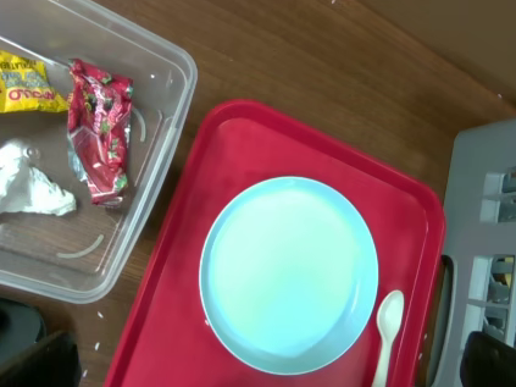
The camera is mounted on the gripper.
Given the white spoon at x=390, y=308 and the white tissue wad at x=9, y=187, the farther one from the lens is the white spoon.
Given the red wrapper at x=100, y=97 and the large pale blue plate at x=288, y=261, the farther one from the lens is the large pale blue plate.
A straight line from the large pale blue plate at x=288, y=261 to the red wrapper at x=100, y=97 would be 0.225 meters long.
